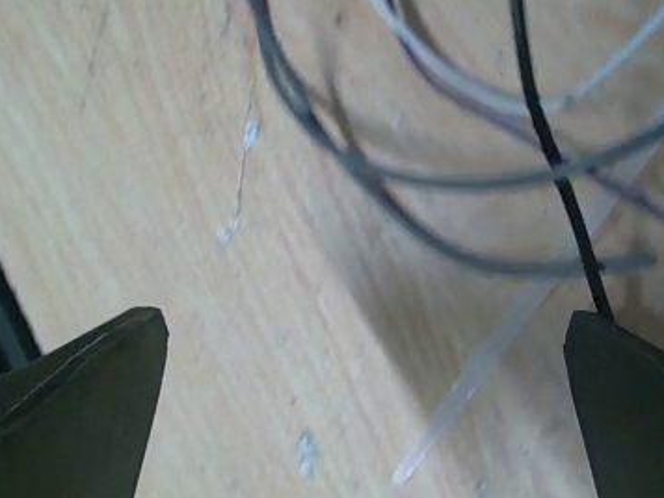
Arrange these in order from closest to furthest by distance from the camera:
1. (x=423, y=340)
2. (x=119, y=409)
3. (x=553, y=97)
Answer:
(x=119, y=409), (x=553, y=97), (x=423, y=340)

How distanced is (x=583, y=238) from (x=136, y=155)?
135mm

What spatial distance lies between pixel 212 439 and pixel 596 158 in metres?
0.13

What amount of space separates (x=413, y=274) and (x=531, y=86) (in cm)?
5.1

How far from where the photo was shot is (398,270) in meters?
0.18

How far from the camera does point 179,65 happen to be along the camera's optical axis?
21.1 cm

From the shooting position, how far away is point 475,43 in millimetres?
162

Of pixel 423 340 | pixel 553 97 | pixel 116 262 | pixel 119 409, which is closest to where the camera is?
pixel 119 409

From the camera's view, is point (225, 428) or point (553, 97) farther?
point (225, 428)

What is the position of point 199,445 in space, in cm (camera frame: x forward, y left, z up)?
(21.5, 3.8, -5.7)

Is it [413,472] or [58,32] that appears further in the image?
[58,32]

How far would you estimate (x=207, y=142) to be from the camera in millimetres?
207

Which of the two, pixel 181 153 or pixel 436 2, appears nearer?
pixel 436 2

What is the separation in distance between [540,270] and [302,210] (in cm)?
6.5

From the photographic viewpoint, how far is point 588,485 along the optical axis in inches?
6.02

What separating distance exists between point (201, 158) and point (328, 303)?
0.06 metres

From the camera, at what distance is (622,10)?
0.14 metres

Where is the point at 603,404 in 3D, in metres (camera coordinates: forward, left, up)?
(0.127, -0.049, -0.028)

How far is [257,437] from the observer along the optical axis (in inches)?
7.99

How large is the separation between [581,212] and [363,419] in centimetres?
7.5

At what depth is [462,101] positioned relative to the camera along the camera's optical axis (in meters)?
0.16

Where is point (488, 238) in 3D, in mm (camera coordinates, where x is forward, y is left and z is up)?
(163, -35, 2)

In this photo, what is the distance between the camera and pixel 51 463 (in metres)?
0.10
